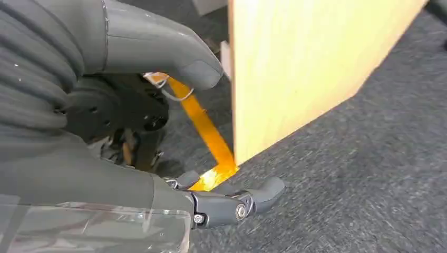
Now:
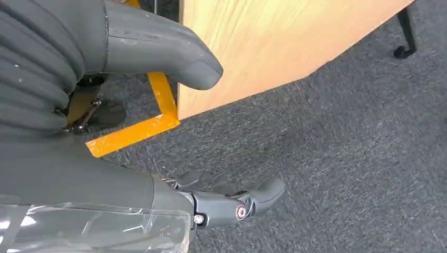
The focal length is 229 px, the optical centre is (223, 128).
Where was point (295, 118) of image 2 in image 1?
[360, 136]
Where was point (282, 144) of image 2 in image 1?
[357, 167]
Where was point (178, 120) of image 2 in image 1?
[237, 166]
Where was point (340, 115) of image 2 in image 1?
[412, 121]
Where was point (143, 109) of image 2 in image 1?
[200, 163]
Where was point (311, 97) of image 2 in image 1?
[370, 112]
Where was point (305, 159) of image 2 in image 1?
[393, 179]
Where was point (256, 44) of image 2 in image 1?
[302, 48]
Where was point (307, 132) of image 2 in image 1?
[381, 148]
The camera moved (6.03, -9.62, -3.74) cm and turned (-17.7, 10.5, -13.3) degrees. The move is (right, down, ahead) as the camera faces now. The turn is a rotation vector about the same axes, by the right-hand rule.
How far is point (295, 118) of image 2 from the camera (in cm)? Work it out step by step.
Same point in image 1: (360, 136)
Lens distortion: small
Without the rotation = (360, 136) rotated by (17.7, -10.5, 13.3) degrees = (313, 92)
Parallax in y = 92 - 118 = -26 px
Pixels from centre = 92 - 128 = -36 px
Depth = (focal length * move down - pixels from centre * move ahead) / parallax = (229 * (-9.62) - (-36) * (-3.74)) / (-26) = (-2202.98 - 134.64) / (-26) = -2337.62 / (-26) = 89.9 cm
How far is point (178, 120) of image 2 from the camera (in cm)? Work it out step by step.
Same point in image 1: (237, 166)
Lens distortion: small
Without the rotation = (237, 166) rotated by (17.7, -10.5, 13.3) degrees = (194, 92)
Parallax in y = 92 - 120 = -28 px
Pixels from centre = 92 - 128 = -36 px
Depth = (focal length * move down - pixels from centre * move ahead) / parallax = (229 * (-9.62) - (-36) * (-3.74)) / (-28) = (-2202.98 - 134.64) / (-28) = -2337.62 / (-28) = 83.5 cm
